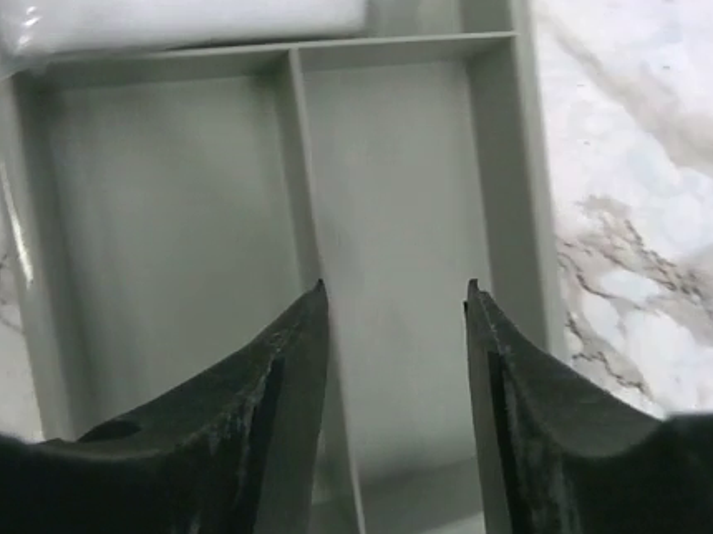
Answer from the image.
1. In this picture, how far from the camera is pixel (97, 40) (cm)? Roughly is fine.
approximately 16 centimetres
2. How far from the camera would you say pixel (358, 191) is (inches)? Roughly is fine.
approximately 8 inches
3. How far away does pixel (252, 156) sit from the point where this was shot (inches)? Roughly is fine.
approximately 8 inches
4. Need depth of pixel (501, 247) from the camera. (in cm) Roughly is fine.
approximately 21 centimetres
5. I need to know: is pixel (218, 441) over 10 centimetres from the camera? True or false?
false
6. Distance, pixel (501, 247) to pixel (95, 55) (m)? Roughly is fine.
approximately 0.13 metres
